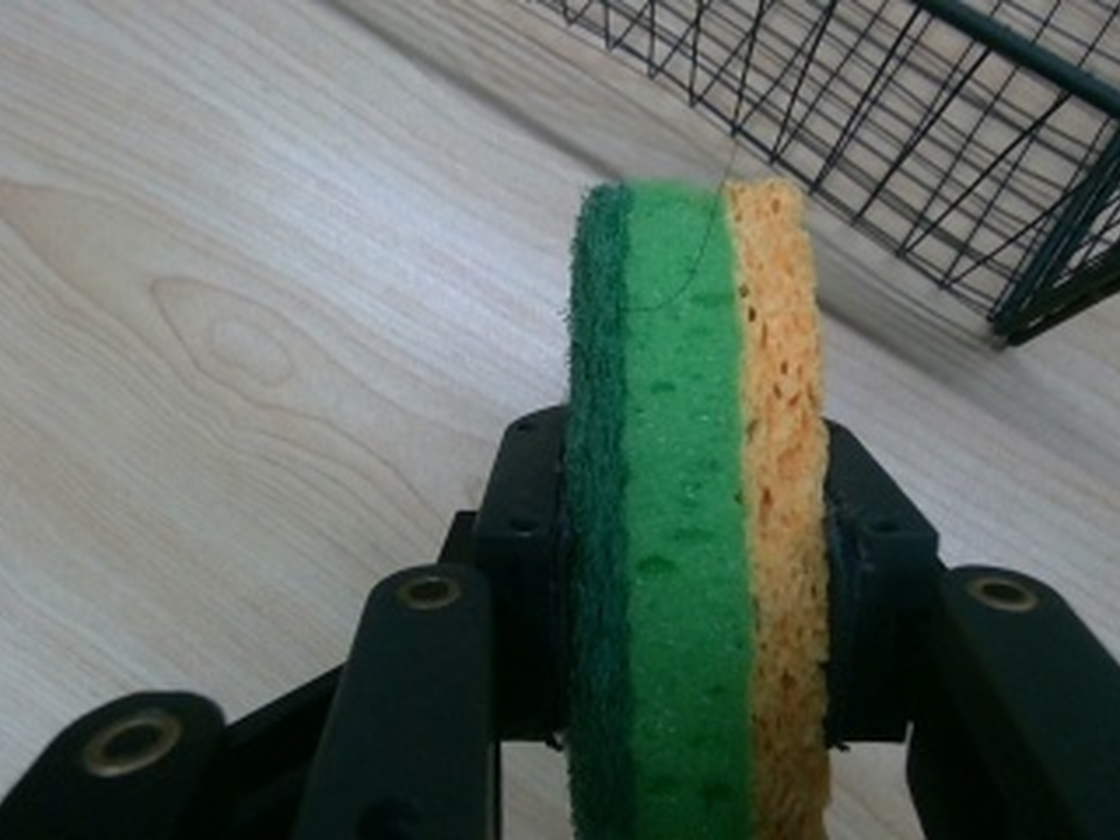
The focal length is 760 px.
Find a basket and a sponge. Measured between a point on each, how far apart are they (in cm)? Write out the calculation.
Basket: at (1048, 141), depth: about 19.1 cm
Sponge: at (694, 460), depth: about 7.1 cm
Offset across the image: about 12.7 cm
Depth offset = 19.1 - 7.1 = 12.0 cm
Total distance = sqrt(offset across the image^2 + depth offset^2) = sqrt(12.7^2 + 12.0^2) = 17.5 cm
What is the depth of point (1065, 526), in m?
0.17
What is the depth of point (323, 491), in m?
0.18
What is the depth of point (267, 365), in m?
0.19
